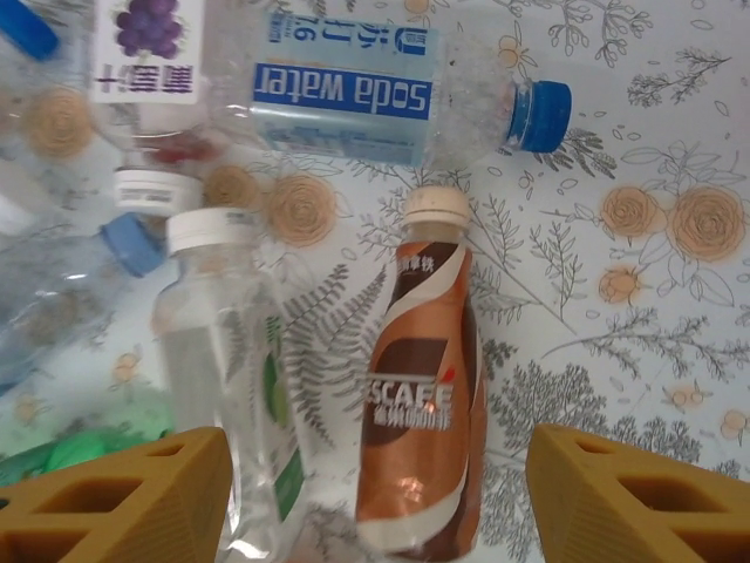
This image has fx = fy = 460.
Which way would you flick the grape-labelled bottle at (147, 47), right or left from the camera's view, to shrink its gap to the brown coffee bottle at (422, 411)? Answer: right
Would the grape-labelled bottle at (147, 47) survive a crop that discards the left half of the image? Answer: no
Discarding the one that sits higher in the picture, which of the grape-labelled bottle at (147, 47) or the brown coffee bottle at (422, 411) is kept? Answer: the brown coffee bottle
